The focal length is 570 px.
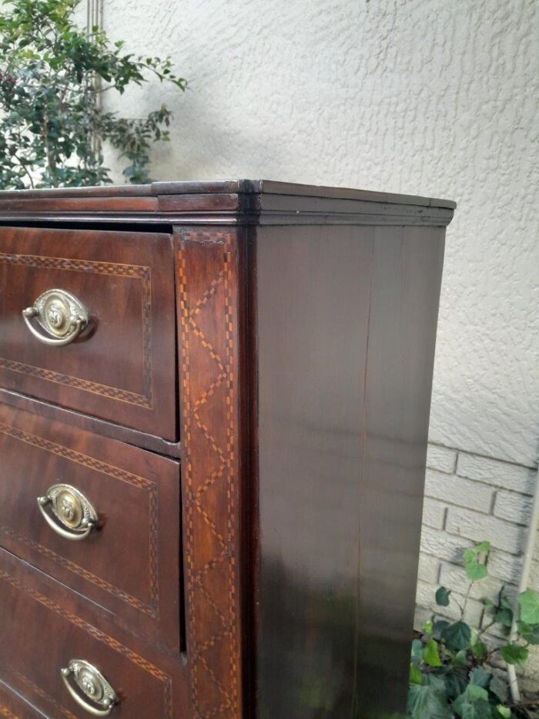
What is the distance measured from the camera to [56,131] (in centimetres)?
123

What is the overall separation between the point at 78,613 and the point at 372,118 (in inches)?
37.4

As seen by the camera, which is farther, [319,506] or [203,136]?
[203,136]

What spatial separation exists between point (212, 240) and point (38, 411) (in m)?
0.34

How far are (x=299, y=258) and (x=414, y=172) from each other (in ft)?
2.07

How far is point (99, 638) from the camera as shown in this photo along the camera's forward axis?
0.68 metres

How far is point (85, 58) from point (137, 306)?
905 mm

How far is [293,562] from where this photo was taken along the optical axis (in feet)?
1.93

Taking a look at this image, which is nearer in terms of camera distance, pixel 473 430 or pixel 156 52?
pixel 473 430

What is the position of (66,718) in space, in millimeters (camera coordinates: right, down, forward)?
(-265, 469, 745)

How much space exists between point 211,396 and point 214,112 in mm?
992

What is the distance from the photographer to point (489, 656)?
3.67 feet

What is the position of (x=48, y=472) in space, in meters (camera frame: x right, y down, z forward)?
(-0.26, 0.13, 0.66)

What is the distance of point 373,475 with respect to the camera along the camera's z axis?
76 centimetres

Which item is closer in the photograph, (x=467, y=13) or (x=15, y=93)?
(x=467, y=13)

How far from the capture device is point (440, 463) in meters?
1.12

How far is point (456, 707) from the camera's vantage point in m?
1.00

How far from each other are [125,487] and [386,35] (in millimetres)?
915

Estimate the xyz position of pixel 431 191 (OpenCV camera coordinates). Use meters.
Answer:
(0.30, -0.31, 1.04)

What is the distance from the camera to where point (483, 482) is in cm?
108

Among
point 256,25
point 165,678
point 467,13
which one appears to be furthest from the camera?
point 256,25

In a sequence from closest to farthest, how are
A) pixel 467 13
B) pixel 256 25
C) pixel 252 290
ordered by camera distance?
1. pixel 252 290
2. pixel 467 13
3. pixel 256 25

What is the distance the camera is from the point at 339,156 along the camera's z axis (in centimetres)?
112
